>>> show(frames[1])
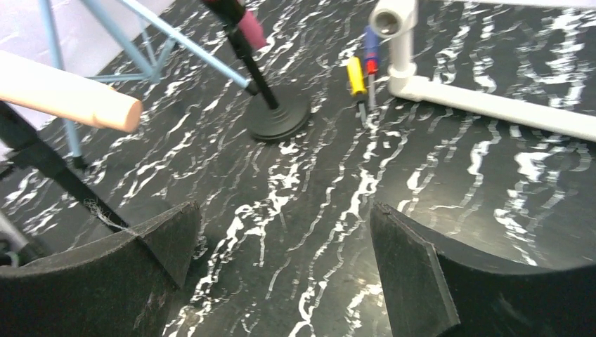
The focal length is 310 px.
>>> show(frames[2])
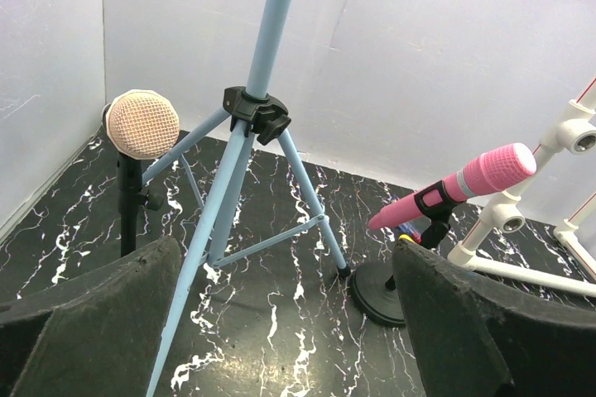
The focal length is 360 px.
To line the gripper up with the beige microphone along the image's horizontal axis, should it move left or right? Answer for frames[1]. left
